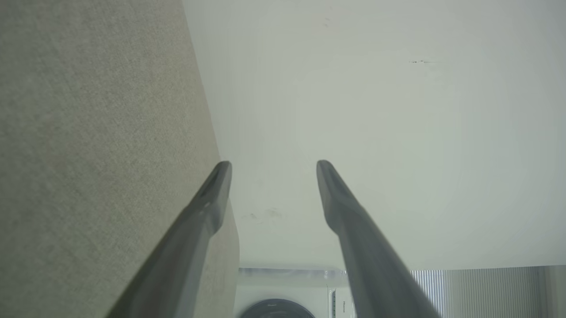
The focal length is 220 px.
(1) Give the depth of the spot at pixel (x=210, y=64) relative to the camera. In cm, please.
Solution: 57.1 cm.
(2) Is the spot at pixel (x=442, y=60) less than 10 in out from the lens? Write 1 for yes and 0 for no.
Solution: 0
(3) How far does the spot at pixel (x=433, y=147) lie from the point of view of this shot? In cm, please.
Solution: 71.3 cm.
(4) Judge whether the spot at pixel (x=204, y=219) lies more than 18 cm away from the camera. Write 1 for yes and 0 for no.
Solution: 0
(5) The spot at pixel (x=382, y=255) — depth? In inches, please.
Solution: 2.4 in.
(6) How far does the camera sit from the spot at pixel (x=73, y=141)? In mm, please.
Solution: 136 mm.
